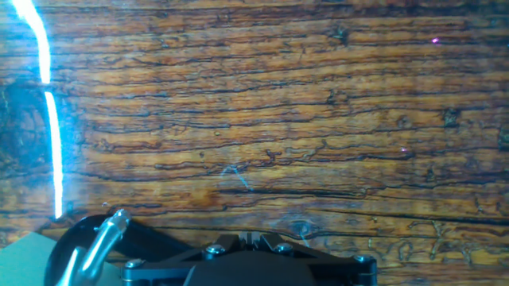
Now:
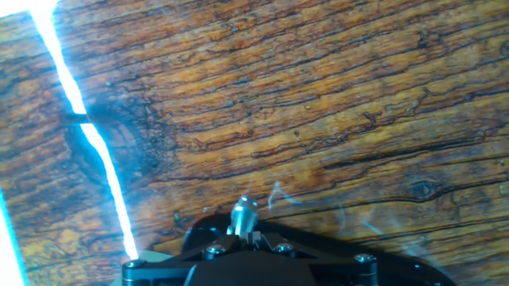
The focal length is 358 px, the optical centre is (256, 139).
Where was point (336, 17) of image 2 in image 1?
[260, 58]
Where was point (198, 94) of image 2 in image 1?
[116, 97]
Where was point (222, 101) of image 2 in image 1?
[137, 109]
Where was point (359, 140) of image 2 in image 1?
[257, 173]
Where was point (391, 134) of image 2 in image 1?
[285, 174]
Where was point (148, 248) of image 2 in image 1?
[37, 231]
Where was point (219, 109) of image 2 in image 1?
[133, 116]
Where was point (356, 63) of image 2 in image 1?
[270, 103]
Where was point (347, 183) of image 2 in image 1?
[236, 209]
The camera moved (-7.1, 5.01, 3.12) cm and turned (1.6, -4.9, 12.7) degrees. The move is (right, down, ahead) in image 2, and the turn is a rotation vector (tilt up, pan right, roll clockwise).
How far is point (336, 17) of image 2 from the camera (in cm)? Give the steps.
Same point in image 1: (260, 58)
Lens distortion: small
With the camera's turn undone = (260, 58) rotated by (-1.6, 4.9, -12.7) degrees = (274, 66)
Parallax in x = 274 - 336 = -62 px
Pixels from centre = 274 - 256 = 18 px
Depth = (focal length × move right - pixels from centre × move ahead) / parallax = (358 × (-7.1) - 18 × 3.12) / (-62) = (-2541.8 - 56.16) / (-62) = -2597.96 / (-62) = 41.9 cm
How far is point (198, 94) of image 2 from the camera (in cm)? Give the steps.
Same point in image 1: (116, 97)
Lens distortion: small
With the camera's turn undone = (116, 97) rotated by (-1.6, 4.9, -12.7) degrees = (146, 136)
Parallax in x = 146 - 198 = -52 px
Pixels from centre = 146 - 256 = -110 px
Depth = (focal length × move right - pixels from centre × move ahead) / parallax = (358 × (-7.1) - (-110) × 3.12) / (-52) = (-2541.8 - (-343.2)) / (-52) = -2198.6 / (-52) = 42.3 cm
